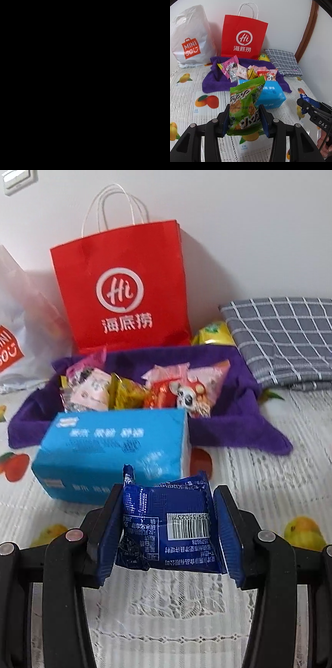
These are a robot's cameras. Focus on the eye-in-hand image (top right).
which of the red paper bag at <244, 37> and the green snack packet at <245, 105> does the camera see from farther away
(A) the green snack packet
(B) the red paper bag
(B) the red paper bag
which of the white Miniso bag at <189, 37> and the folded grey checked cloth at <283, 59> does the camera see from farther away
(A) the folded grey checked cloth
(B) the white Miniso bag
(A) the folded grey checked cloth
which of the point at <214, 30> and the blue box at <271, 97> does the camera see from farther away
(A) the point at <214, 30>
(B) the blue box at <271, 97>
(A) the point at <214, 30>
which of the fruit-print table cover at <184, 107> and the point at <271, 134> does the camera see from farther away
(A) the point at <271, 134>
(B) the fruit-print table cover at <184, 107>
(B) the fruit-print table cover at <184, 107>
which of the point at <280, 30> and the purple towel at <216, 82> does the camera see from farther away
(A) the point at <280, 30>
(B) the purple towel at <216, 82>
(A) the point at <280, 30>
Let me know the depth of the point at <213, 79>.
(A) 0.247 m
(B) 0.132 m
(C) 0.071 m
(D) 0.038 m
(A) 0.247 m
